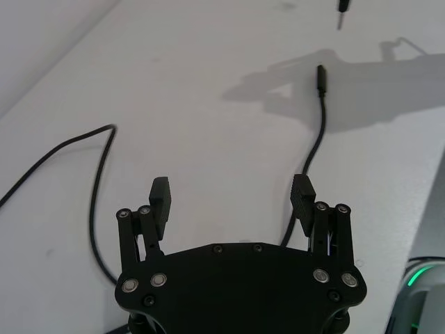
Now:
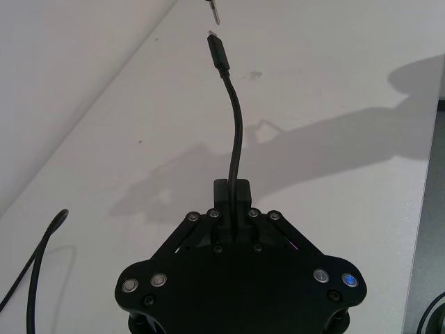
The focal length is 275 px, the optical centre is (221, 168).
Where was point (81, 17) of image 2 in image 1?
out of view
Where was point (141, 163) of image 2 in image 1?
[172, 83]
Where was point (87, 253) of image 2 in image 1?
[112, 158]
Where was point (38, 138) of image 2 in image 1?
[66, 42]
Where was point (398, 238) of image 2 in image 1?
[417, 184]
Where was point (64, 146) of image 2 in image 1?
[90, 57]
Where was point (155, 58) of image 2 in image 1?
out of view
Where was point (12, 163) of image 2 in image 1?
[39, 61]
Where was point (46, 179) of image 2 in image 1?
[72, 86]
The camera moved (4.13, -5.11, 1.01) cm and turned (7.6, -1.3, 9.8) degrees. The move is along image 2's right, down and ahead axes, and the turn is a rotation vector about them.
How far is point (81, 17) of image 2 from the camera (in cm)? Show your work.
In image 1: out of view, so can't triangulate
Estimated depth ~ 52.9 cm
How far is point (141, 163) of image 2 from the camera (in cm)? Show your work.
In image 1: (172, 83)
Lens distortion: small
With the camera's turn undone = (172, 83) rotated by (-7.6, 1.3, -9.8) degrees = (169, 130)
Parallax in y = 130 - 163 = -33 px
Pixels from centre = 130 - 168 = -38 px
Depth = (focal length * move down - pixels from centre * move ahead) / parallax = (275 * (-5.11) - (-38) * 1.01) / (-33) = (-1405.25 - (-38.38)) / (-33) = -1366.87 / (-33) = 41.4 cm
